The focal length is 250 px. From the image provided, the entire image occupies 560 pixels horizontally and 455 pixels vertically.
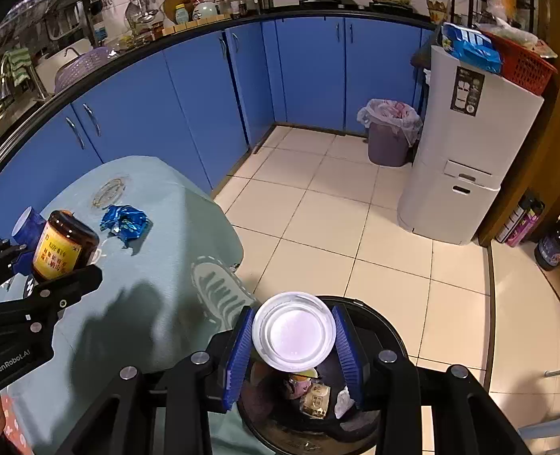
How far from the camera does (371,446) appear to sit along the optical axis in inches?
7.16

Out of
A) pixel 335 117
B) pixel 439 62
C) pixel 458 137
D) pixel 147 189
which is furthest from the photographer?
pixel 335 117

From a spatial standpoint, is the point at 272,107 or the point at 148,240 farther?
the point at 272,107

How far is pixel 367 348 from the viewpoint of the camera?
78 millimetres

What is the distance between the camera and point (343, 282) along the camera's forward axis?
813 millimetres

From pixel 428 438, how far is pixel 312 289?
652mm

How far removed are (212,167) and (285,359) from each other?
1.098 metres

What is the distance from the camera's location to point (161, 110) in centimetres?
72.4

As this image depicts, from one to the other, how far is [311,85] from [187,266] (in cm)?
135.1

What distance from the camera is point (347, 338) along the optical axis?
0.087 m

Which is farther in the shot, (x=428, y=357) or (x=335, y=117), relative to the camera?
(x=335, y=117)

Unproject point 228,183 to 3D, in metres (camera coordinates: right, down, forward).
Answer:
(-0.262, -0.229, 1.234)

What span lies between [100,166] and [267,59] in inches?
47.26

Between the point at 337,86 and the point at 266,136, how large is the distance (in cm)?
54.1

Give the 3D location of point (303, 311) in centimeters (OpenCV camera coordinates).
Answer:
(1.1, 4.2, 11.7)

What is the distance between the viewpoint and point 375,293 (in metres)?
0.768

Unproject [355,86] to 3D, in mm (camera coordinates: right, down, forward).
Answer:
(392, -771, 1130)

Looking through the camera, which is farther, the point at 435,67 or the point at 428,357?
the point at 428,357

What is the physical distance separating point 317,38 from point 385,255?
1118mm

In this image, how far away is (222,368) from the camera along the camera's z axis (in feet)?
0.223

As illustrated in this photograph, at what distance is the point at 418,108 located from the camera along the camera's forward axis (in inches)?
41.36

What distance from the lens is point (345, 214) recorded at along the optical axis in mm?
1007

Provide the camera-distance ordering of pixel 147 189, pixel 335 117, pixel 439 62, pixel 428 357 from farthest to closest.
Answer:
pixel 335 117 > pixel 428 357 > pixel 439 62 > pixel 147 189
